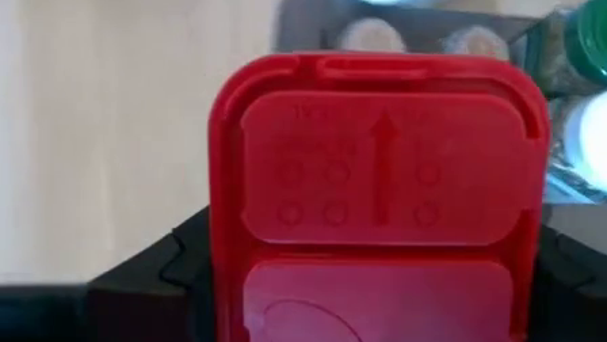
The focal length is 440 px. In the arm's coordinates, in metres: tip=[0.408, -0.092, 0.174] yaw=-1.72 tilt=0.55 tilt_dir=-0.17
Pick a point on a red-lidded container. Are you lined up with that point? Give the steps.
Red-lidded container: pixel (378, 149)
Spot straight below the gripper: (354, 197)
Error right in the image ≈ -0.001 m
Error up in the image ≈ 0.006 m
Image right, in the arm's axes = (cos(yaw), sin(yaw)) = (cos(-1.72), sin(-1.72)) = (-0.149, -0.989)
Image up, in the arm's axes = (-sin(yaw), cos(yaw)) = (0.989, -0.149)
Move = error right × image right + error up × image up = -0.001 × (-0.149, -0.989) + 0.006 × (0.989, -0.149) = (0.006, 0.000) m
New position = tip + move = (0.408, -0.092) + (0.006, 0.000) = (0.414, -0.092) m
Distance to move = √(0.006² + 0.000²) = 0.006 m
Lined up (within 0.02 m)? 0.006 < 0.02, so yes
